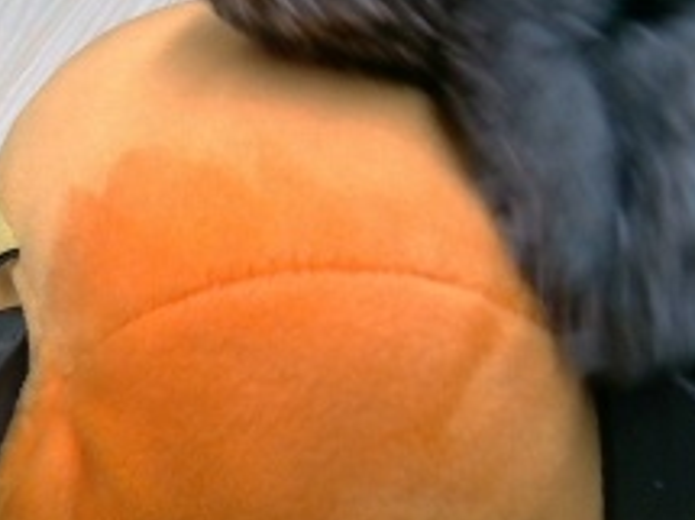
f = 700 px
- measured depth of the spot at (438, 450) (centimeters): 7
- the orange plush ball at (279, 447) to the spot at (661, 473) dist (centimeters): 4
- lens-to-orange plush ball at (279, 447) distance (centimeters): 7
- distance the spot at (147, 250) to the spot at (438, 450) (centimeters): 3
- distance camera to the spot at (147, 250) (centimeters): 7
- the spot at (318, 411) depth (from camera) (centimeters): 7
